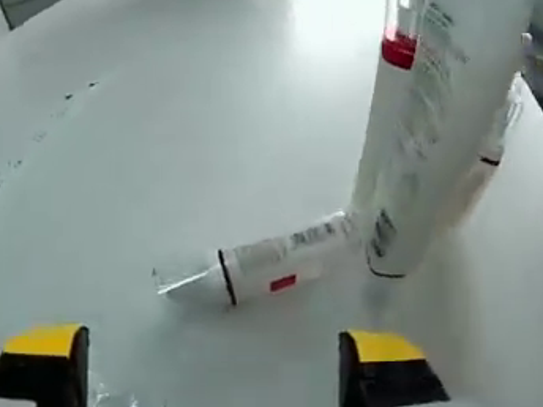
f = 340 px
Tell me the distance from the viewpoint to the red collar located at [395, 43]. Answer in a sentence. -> The red collar located at [395, 43] appears at a camera distance of 13.6 centimeters.
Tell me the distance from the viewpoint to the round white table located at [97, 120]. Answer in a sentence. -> The round white table located at [97, 120] appears at a camera distance of 31.1 centimeters.
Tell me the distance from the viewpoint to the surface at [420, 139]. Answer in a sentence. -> The surface at [420, 139] appears at a camera distance of 11.2 centimeters.
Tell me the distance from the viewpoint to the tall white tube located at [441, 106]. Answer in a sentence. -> The tall white tube located at [441, 106] appears at a camera distance of 9.8 centimeters.
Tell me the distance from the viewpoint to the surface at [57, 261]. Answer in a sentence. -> The surface at [57, 261] appears at a camera distance of 20.8 centimeters.
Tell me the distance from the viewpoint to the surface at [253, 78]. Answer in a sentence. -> The surface at [253, 78] appears at a camera distance of 34.9 centimeters.
